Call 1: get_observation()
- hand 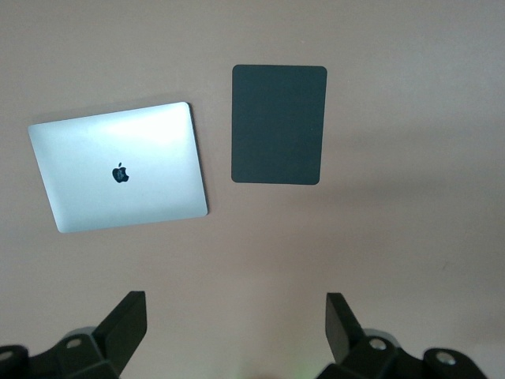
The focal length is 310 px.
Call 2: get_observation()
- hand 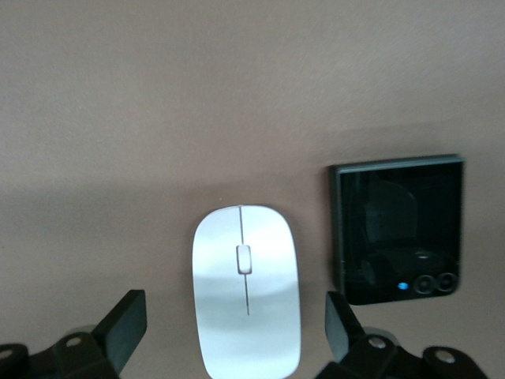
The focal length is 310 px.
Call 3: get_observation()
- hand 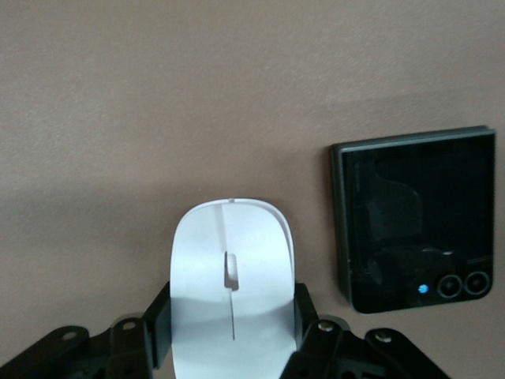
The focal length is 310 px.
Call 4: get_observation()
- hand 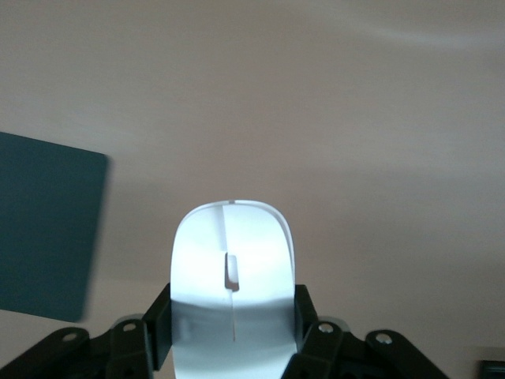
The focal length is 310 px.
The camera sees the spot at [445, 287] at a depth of 39.0 centimetres.
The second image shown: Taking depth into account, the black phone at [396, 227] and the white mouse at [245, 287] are 9.1 centimetres apart.
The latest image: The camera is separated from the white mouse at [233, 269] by 14.0 centimetres.
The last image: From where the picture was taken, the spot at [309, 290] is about 38.1 centimetres away.
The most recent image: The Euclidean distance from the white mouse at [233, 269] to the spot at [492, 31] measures 42.5 centimetres.
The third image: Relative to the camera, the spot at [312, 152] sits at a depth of 14.8 centimetres.
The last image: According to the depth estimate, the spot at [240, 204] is 14.3 centimetres from the camera.
